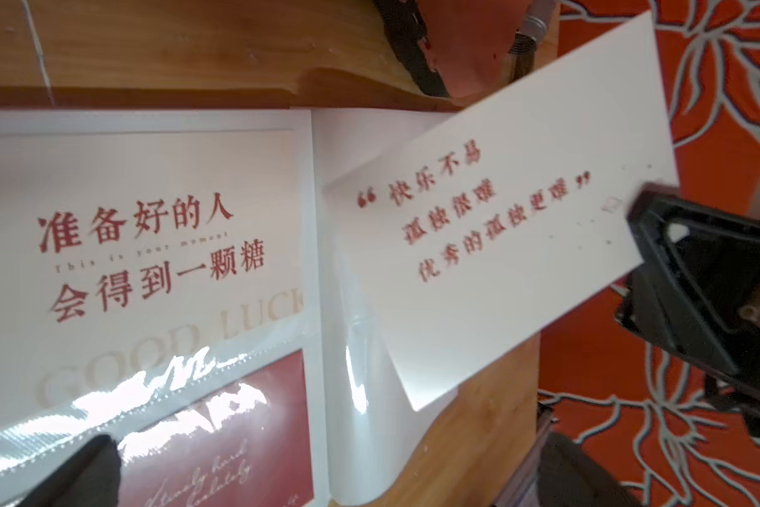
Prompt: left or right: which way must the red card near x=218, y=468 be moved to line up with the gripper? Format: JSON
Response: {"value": "right"}

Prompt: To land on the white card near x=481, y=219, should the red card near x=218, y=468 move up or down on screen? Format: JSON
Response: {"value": "up"}

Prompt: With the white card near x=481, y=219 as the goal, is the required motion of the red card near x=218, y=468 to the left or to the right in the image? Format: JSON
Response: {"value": "right"}

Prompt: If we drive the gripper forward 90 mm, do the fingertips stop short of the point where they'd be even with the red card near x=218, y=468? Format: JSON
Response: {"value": false}

